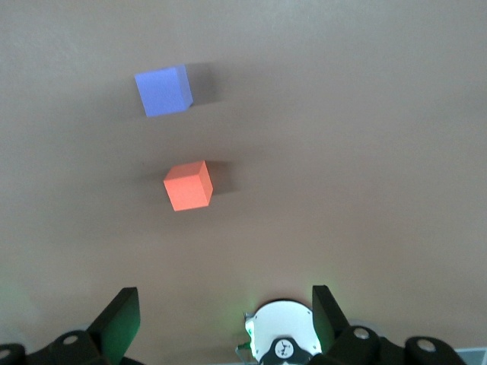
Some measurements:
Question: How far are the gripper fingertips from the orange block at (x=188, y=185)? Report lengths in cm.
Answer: The gap is 33.9 cm.

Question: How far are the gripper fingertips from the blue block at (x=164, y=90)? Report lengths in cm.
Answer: The gap is 33.1 cm.

